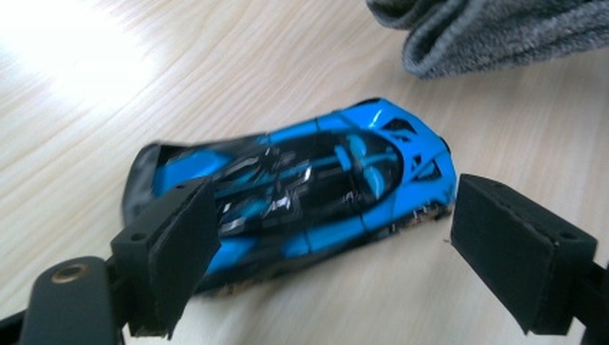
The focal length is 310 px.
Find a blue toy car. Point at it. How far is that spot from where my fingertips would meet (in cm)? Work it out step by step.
Where the fingertips would meet: at (331, 193), depth ≈ 11.4 cm
Blue toy car: at (328, 181), depth ≈ 13.4 cm
Forward = object depth - fingertip depth = 13.4 - 11.4 = 2.0 cm
Right of the fingertips ≈ 0.1 cm
Down from the fingertips ≈ -0.4 cm
Distance = sqrt(forward^2 + right^2 + down^2) = sqrt(2.0^2 + 0.1^2 + (-0.4)^2) = 2.0 cm
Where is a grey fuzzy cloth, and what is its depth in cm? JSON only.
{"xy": [473, 35], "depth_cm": 15.4}
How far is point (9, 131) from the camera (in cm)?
17.2
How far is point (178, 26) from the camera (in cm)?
21.9
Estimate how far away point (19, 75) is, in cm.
19.1
